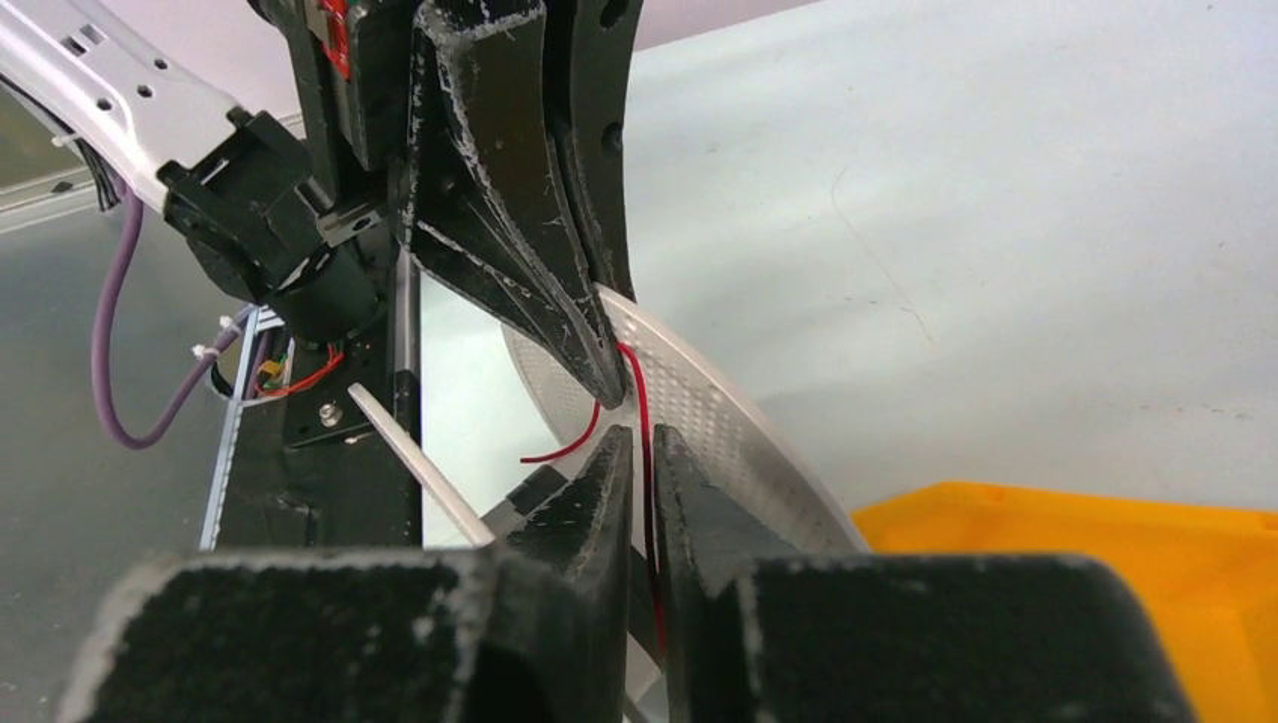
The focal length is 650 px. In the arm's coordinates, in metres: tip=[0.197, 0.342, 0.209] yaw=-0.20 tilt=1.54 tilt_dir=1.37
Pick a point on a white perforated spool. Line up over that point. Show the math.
White perforated spool: pixel (752, 466)
Going straight down, the gripper lands at: (710, 650)
Error right in the image ≈ 0.024 m
Error up in the image ≈ 0.002 m
Image right, in the arm's axes = (cos(yaw), sin(yaw)) = (cos(-0.20), sin(-0.20)) = (0.980, -0.199)
Image up, in the arm's axes = (-sin(yaw), cos(yaw)) = (0.199, 0.980)
Move = error right * image right + error up * image up = 0.024 * (0.980, -0.199) + 0.002 * (0.199, 0.980) = (0.024, -0.003) m
New position = tip + move = (0.197, 0.342) + (0.024, -0.003) = (0.221, 0.339) m
Length of the move = sqrt(0.024^2 + (-0.003)^2) = 0.024 m
Already lined up (within 0.02 m)? 0.024 >= 0.02, so no
